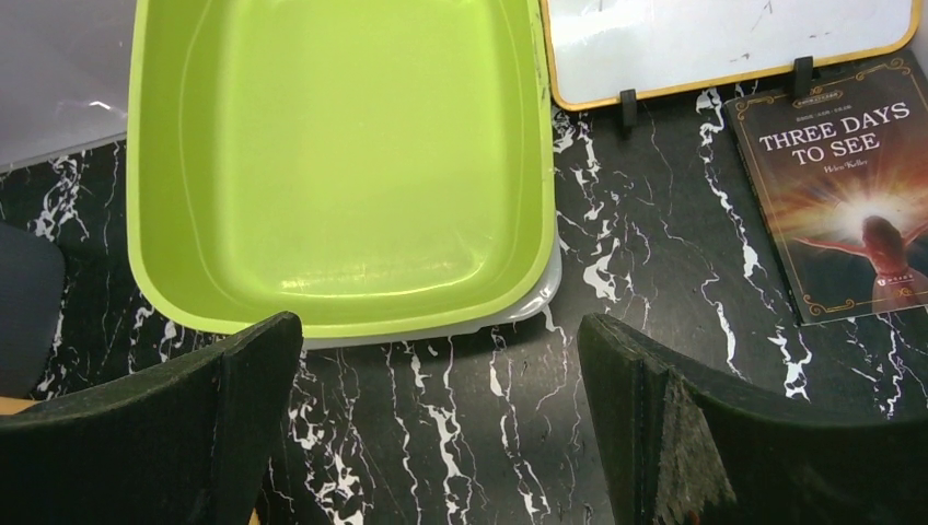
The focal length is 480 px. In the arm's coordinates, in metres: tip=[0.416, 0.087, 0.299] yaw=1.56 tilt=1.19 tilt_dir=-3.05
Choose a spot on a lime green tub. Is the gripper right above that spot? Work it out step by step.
Lime green tub: pixel (339, 168)
Spot straight below the gripper: (525, 378)
Offset right in the image ≈ -0.136 m
Offset up in the image ≈ 0.169 m
Image right, in the arm's axes = (cos(yaw), sin(yaw)) = (cos(1.56), sin(1.56)) = (0.011, 1.000)
Image up, in the arm's axes = (-sin(yaw), cos(yaw)) = (-1.000, 0.011)
Move = offset right * image right + offset up * image up = -0.136 * (0.011, 1.000) + 0.169 * (-1.000, 0.011) = (-0.170, -0.134) m
Target = tip + move = (0.416, 0.087) + (-0.170, -0.134) = (0.246, -0.047) m
Length of the move = sqrt((-0.170)^2 + (-0.134)^2) = 0.216 m
Lined up (within 0.02 m)? 0.216 >= 0.02, so no
